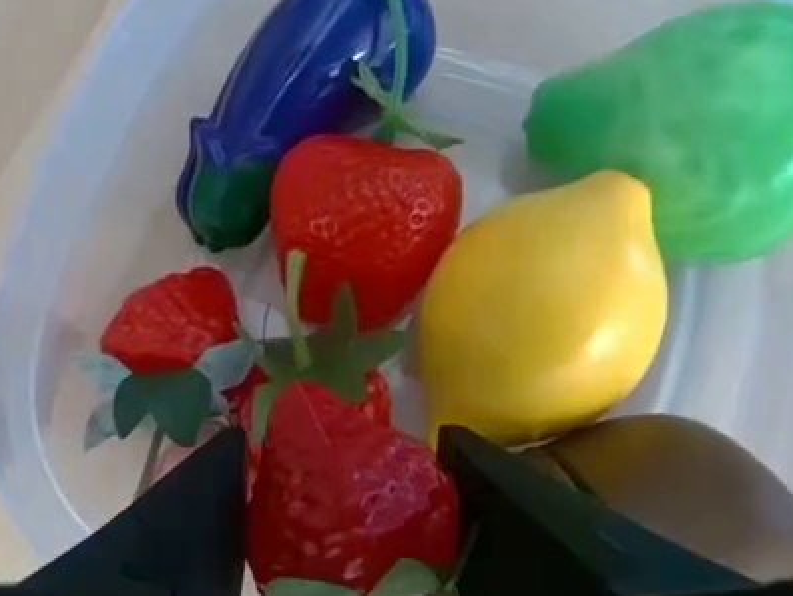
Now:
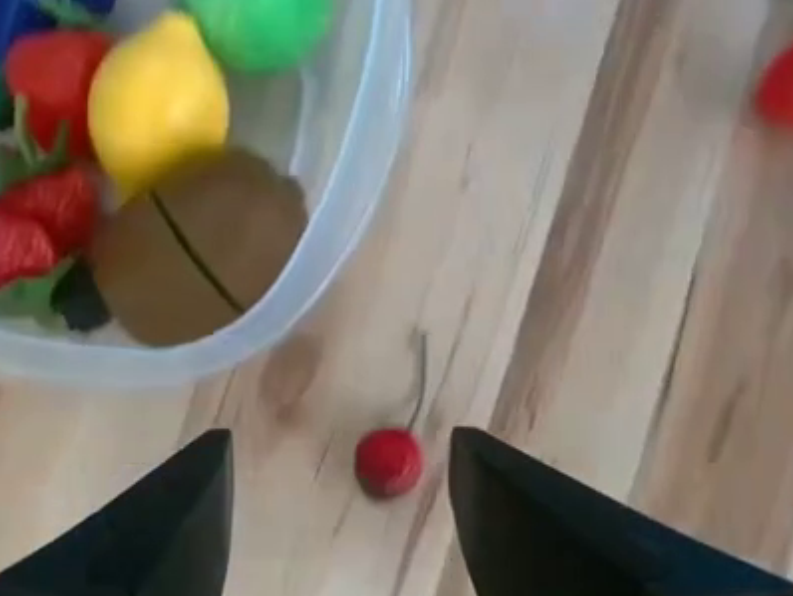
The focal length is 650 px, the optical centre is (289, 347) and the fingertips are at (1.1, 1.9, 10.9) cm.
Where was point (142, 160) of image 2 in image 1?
[536, 408]
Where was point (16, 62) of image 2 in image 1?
[295, 178]
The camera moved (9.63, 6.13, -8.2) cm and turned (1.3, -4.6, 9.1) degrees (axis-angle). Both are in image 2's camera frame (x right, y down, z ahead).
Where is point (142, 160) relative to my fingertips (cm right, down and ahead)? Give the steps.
Match in image 1: (536, 408)
Lens distortion: small
Corrected for the turn = (536, 408) rotated by (-1.3, 4.6, -9.1) degrees = (606, 380)
Shift in x = 606 - 142 = 464 px
Pixels from centre = 606 - 289 = 317 px
Depth = (focal length · move right - pixels from centre · move ahead) / shift = (650 · 9.63 - 317 · (-8.2)) / 464 = (6259.5 - (-2599.4)) / 464 = 8858.9 / 464 = 19.1 cm
Right of the camera = (x - centre x) · depth / focal length = (142 - 289) · 19.1 / 650 = -4.3 cm
Down from the camera = (y - centre y) · depth / focal length = (160 - 347) · 19.1 / 650 = -5.5 cm
From the fingertips = (right, down, depth) - fingertips = (-4.3, -5.5, 19.1) - (1.1, 1.9, 10.9) = (-5.4, -7.4, 8.2) cm
Would closing now pinch that exact spot? no
